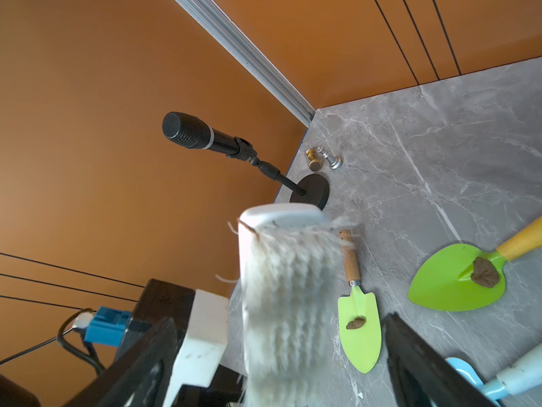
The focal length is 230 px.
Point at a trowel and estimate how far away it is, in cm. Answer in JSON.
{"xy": [360, 331], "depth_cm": 34.0}
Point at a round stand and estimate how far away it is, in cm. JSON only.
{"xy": [315, 184], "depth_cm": 53.6}
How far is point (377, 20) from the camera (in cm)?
40.0
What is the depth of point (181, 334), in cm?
10.0
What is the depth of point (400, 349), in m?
0.083
